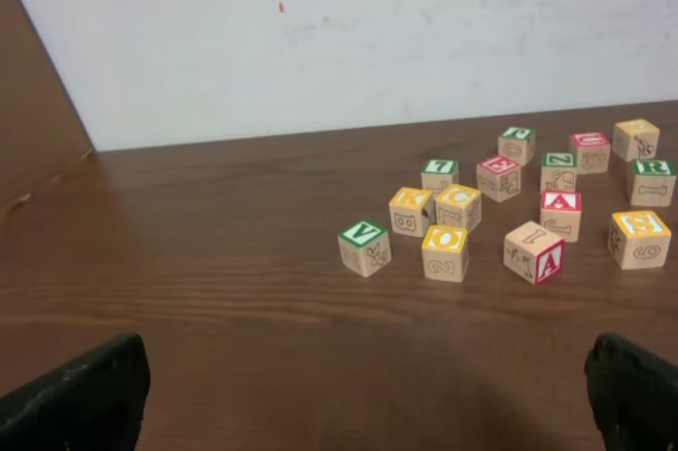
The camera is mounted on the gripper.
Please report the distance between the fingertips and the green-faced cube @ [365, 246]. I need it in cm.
25.6 centimetres.
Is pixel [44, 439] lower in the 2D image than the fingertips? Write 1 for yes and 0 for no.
1.
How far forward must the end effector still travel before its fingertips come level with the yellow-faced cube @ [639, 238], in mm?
199 millimetres ahead.
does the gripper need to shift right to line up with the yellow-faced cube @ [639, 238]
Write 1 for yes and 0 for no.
1
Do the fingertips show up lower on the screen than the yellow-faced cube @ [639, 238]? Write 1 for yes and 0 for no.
1.
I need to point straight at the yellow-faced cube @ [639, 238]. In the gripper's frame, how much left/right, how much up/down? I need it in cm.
It's 19.1 centimetres to the right and 9.0 centimetres down.
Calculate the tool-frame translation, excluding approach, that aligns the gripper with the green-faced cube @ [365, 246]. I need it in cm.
The alignment correction needed for the green-faced cube @ [365, 246] in gripper coordinates is 0.1 centimetres to the right and 11.6 centimetres down.
